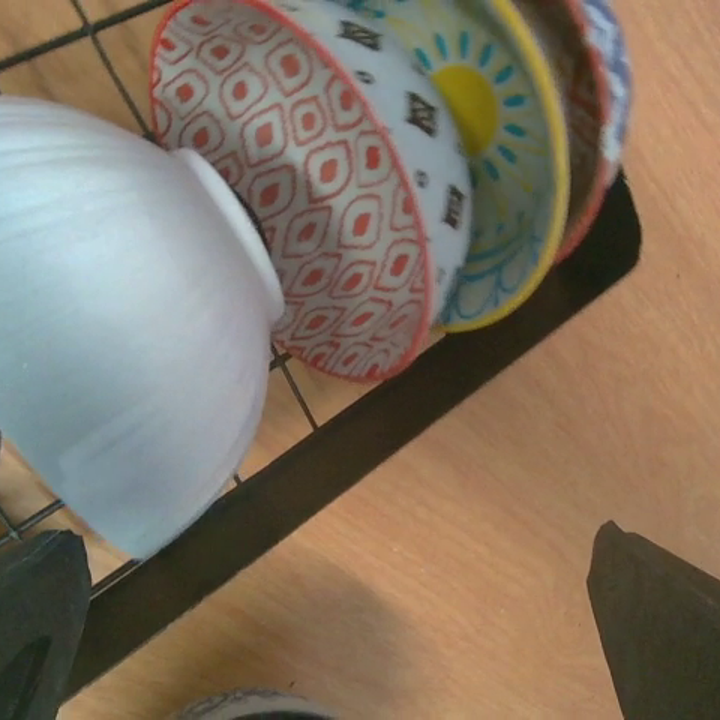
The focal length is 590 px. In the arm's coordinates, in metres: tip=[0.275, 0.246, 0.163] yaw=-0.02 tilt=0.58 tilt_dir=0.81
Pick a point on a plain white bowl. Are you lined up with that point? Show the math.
Plain white bowl: at (86, 270)
Going straight down, the gripper lands at: (188, 428)
Offset right in the image ≈ -0.037 m
Offset up in the image ≈ 0.048 m
Image right, in the arm's axes = (cos(yaw), sin(yaw)) = (cos(-0.02), sin(-0.02)) = (1.000, -0.020)
Image up, in the arm's axes = (-sin(yaw), cos(yaw)) = (0.020, 1.000)
Move = offset right × image right + offset up × image up = -0.037 × (1.000, -0.020) + 0.048 × (0.020, 1.000) = (-0.036, 0.049) m
New position = tip + move = (0.275, 0.246) + (-0.036, 0.049) = (0.239, 0.295) m
Length of the move = √((-0.036)² + 0.049²) = 0.061 m
Lined up (within 0.02 m)? 0.061 ≥ 0.02, so no
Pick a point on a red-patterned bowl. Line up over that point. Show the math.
Red-patterned bowl: at (248, 90)
Going straight down, the gripper lands at: (188, 428)
Offset right in the image ≈ 0.013 m
Offset up in the image ≈ 0.118 m
Image right, in the arm's axes = (cos(yaw), sin(yaw)) = (cos(-0.02), sin(-0.02)) = (1.000, -0.020)
Image up, in the arm's axes = (-sin(yaw), cos(yaw)) = (0.020, 1.000)
Move = offset right × image right + offset up × image up = 0.013 × (1.000, -0.020) + 0.118 × (0.020, 1.000) = (0.015, 0.118) m
New position = tip + move = (0.275, 0.246) + (0.015, 0.118) = (0.290, 0.364) m
Length of the move = √(0.015² + 0.118²) = 0.119 m
Lined up already (within 0.02 m)? 0.119 ≥ 0.02, so no
